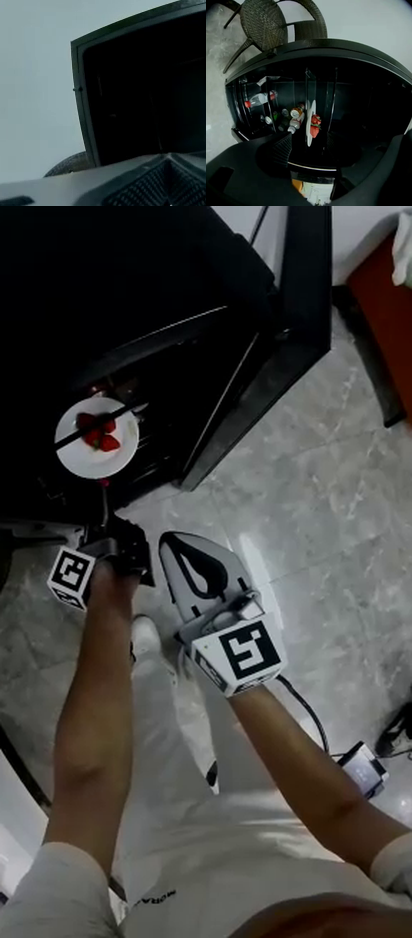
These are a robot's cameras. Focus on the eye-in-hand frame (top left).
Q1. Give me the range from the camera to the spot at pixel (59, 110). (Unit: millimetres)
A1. 966

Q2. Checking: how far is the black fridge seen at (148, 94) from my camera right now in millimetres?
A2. 509

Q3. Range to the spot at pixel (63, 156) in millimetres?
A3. 924

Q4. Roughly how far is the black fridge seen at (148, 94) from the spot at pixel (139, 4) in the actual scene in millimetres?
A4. 605

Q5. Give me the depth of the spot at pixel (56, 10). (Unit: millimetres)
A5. 995

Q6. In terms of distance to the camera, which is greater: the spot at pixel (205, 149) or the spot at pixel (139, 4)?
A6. spot at pixel (139, 4)

